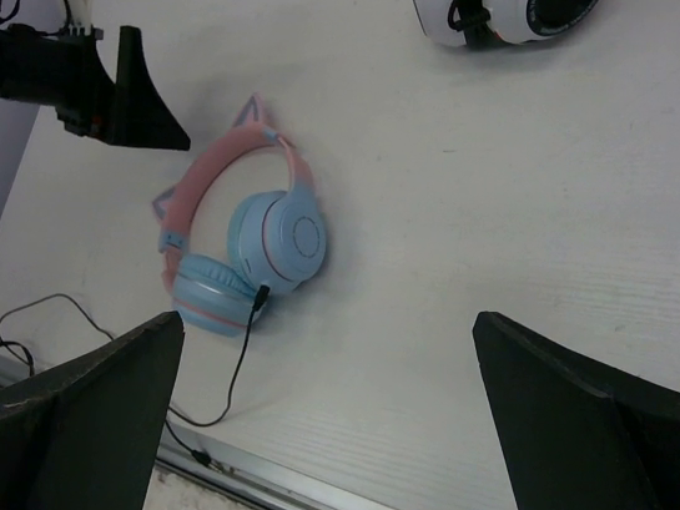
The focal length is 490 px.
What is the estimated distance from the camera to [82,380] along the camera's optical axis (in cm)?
9.3

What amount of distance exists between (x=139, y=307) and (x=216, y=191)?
153 mm

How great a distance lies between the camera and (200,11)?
0.620 m

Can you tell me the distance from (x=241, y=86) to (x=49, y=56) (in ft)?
0.650

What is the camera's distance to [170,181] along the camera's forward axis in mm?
559

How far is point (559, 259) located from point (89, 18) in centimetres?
41.8

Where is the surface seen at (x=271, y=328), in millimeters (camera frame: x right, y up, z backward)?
(-61, -65, -437)

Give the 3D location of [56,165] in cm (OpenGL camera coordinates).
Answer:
(-40.9, 13.0, -69.4)

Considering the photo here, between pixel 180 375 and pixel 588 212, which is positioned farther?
pixel 180 375

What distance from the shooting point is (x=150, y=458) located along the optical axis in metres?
0.124

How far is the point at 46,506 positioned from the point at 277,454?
13.58 inches

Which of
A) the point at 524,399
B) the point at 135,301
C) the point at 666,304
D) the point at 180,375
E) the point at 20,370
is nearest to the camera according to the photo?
the point at 524,399

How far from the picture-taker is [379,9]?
473 mm

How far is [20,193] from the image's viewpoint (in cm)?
72.3

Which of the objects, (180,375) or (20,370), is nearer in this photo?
(180,375)

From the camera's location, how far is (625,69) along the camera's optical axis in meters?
0.345

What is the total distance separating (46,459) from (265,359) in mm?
357

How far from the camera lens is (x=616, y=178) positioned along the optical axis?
330 millimetres

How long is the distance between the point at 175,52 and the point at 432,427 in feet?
1.794

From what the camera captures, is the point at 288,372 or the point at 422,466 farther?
the point at 288,372

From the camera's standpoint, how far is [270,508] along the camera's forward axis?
392 mm

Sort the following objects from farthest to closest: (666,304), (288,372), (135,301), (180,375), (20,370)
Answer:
(20,370) → (135,301) → (180,375) → (288,372) → (666,304)

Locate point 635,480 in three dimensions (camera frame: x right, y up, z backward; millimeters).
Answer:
(44, -34, -74)
